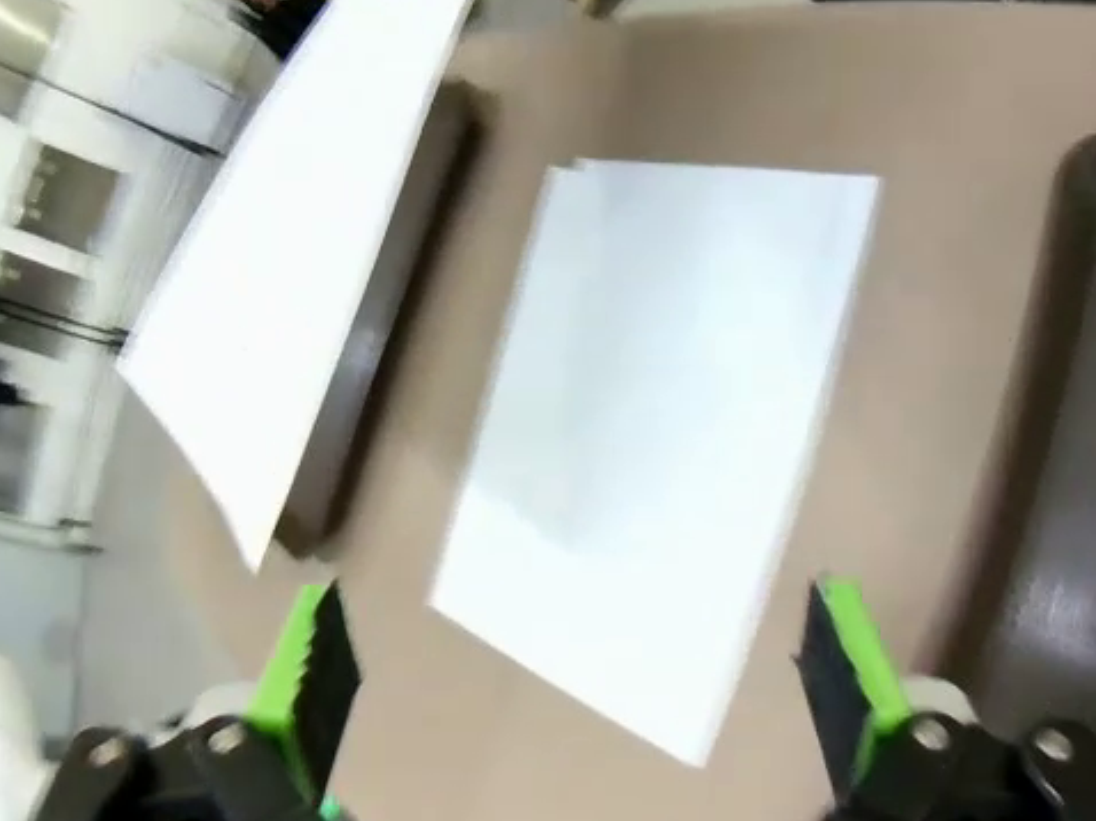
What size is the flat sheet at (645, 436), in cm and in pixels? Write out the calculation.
Real span: about 29.9 cm
Edges: (572, 696), (722, 169)
Span in pixels = sqrt((722 - 572)^2 + (696 - 169)^2) = 548 px
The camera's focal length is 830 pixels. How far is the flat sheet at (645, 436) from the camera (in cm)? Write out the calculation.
Distance = focal length * real span / span in pixels = 830 * 29.9 / 548 = 45.3 cm
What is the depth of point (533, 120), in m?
0.573
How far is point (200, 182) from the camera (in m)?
3.944
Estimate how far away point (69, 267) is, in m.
3.613
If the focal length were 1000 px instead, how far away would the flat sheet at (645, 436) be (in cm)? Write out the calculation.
Distance = focal length * real span / span in pixels = 1000 * 29.9 / 548 = 54.6 cm
